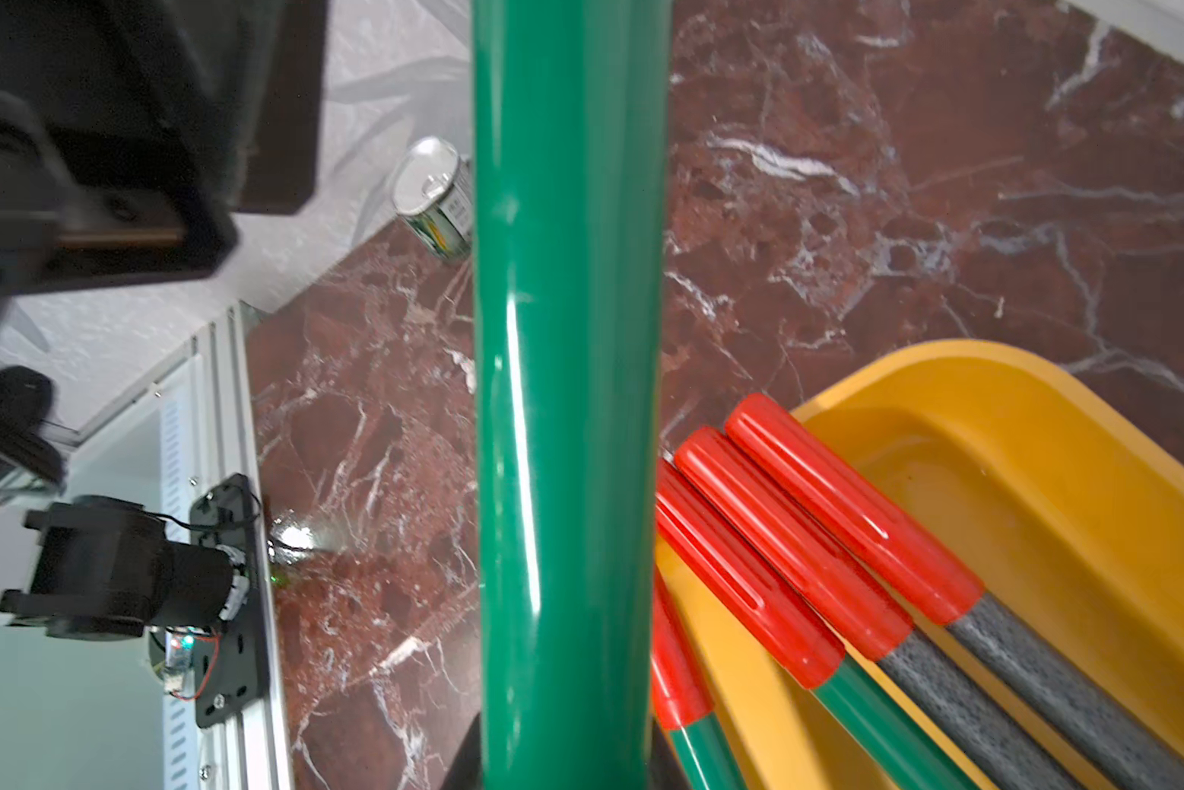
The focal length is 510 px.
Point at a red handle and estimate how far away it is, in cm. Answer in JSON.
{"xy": [893, 545], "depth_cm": 20.3}
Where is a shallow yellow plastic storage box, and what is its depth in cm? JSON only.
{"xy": [1122, 558], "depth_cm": 22.3}
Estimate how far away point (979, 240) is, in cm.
30.7
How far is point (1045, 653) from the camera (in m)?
0.186
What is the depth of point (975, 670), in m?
0.202
